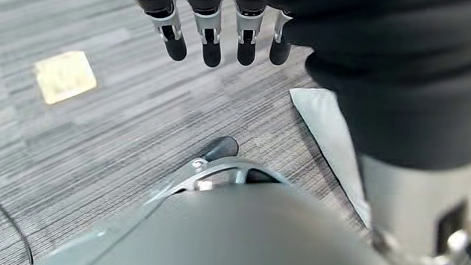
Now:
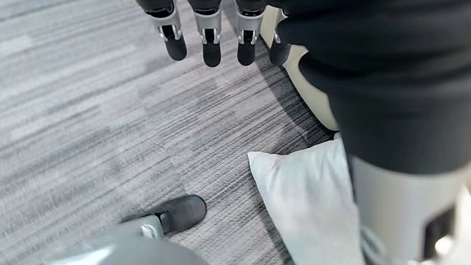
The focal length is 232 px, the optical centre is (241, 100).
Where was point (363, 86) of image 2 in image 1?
on the gripper
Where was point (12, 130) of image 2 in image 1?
[120, 111]
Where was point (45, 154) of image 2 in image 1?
[151, 132]
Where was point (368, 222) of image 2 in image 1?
on the gripper
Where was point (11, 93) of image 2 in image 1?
[116, 79]
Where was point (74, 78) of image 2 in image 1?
[167, 66]
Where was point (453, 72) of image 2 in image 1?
on the gripper
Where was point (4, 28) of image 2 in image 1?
[101, 20]
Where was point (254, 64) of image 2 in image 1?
hidden
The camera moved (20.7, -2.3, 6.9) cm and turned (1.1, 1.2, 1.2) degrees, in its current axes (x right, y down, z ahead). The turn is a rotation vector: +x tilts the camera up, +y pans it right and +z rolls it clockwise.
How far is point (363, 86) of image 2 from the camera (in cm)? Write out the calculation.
In image 1: it moves with the camera, so can't triangulate
Estimated depth ≈ 5.7 cm
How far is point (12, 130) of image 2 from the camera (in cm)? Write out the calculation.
In image 1: (120, 111)
Lens distortion: small
With the camera's turn undone = (120, 111) rotated by (-1.1, -1.2, -1.2) degrees = (114, 118)
Disparity in x = 114 - 12 = 102 px
Pixels from centre = 114 - 241 = -127 px
Depth = (focal length · move right - pixels from centre · move ahead) / disparity = (232 · 20.7 - (-127) · 6.9) / 102 = (4802.4 - (-876.3)) / 102 = 5678.7 / 102 = 55.7 cm
